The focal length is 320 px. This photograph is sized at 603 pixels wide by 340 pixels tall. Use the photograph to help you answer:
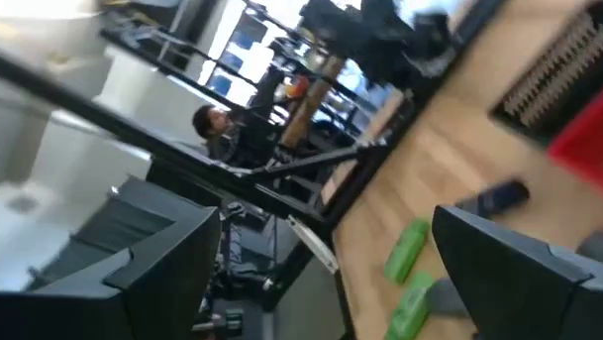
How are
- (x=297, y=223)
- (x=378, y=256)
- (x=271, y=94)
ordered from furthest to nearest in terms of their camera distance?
(x=271, y=94) > (x=297, y=223) > (x=378, y=256)

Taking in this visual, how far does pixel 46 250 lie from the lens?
3315mm

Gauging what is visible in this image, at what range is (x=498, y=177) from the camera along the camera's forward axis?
394 mm

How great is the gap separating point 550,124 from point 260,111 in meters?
1.876

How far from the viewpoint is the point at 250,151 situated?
213.9 cm

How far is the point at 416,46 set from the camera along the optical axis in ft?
1.476

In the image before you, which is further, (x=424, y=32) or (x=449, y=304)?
(x=424, y=32)

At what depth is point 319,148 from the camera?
179.9cm

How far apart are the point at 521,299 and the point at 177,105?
159.00 inches

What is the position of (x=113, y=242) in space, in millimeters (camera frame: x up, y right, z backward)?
(-562, -1463, -2502)

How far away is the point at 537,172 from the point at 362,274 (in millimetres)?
306

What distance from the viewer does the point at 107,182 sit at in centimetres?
371.9

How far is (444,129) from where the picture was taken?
53.7 centimetres

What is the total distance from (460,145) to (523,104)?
12.0 centimetres

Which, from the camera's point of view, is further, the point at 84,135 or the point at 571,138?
the point at 84,135

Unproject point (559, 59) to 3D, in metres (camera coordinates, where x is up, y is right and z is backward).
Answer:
(0.122, 0.287, -0.351)

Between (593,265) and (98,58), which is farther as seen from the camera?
(98,58)

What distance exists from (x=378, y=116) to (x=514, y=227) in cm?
48.3

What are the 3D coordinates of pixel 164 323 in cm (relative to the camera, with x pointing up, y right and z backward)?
(-3.5, -3.1, -7.3)

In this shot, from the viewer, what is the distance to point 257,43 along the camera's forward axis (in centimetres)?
330.4

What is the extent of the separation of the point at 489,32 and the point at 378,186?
33.4 centimetres

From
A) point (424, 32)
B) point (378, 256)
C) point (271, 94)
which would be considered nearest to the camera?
point (424, 32)

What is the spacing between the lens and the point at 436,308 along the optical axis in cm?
34.5
